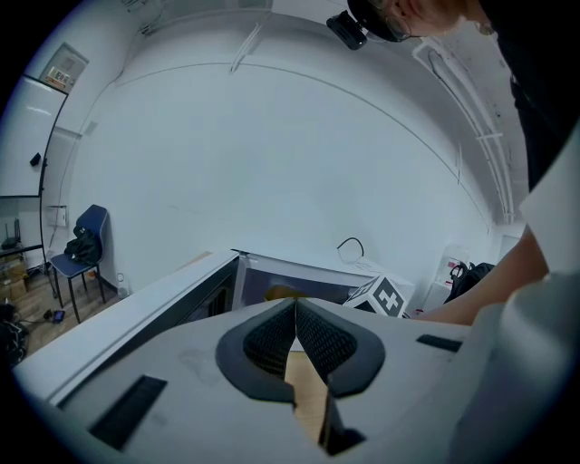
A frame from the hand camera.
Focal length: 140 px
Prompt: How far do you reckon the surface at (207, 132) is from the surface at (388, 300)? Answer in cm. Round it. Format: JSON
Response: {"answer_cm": 101}

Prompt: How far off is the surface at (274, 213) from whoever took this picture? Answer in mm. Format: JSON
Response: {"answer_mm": 734}

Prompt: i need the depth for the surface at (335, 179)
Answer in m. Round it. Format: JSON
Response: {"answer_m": 0.75}

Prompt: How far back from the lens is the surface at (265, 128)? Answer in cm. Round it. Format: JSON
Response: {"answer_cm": 65}

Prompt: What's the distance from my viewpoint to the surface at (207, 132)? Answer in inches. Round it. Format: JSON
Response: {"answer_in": 24}

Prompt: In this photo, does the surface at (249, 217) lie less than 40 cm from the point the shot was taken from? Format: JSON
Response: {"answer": false}

